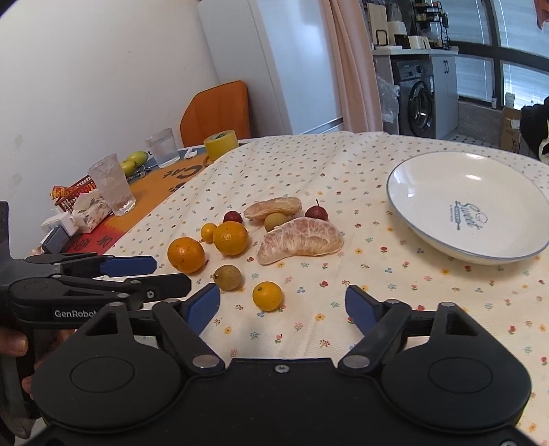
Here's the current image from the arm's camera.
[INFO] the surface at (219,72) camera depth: 1.176 metres
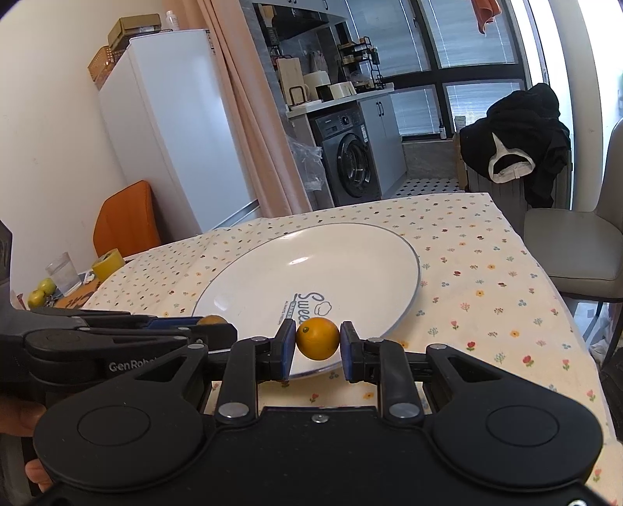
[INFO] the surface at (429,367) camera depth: 0.084 metres
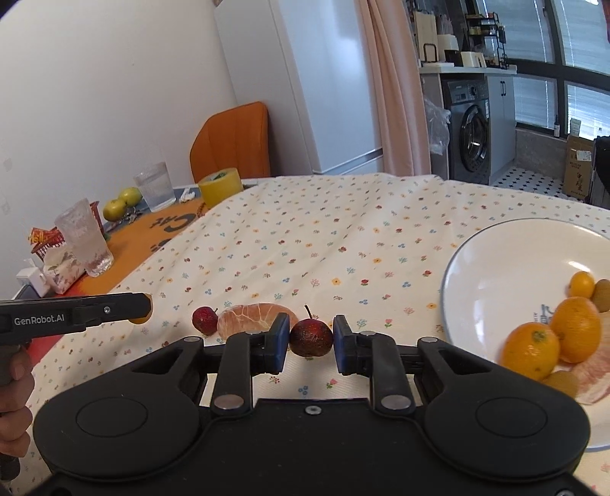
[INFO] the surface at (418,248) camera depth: 0.271 metres
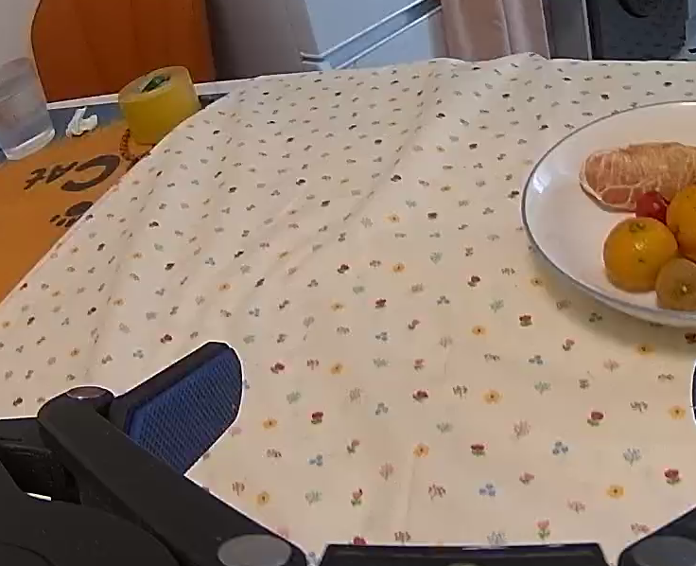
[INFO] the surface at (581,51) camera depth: 1.690 metres
